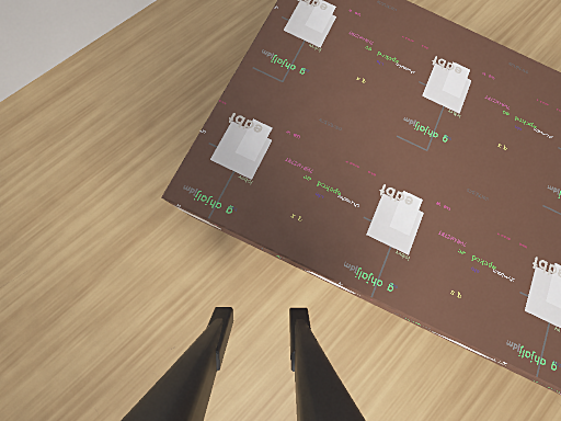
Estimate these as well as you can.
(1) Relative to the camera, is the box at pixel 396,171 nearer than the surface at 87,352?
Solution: yes
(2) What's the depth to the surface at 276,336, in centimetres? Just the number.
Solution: 16.0
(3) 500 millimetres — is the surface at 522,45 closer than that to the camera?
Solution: yes
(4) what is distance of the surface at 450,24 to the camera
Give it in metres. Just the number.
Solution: 0.145
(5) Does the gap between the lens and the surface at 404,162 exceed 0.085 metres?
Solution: yes
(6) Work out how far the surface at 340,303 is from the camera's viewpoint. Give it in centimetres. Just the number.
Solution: 16.6
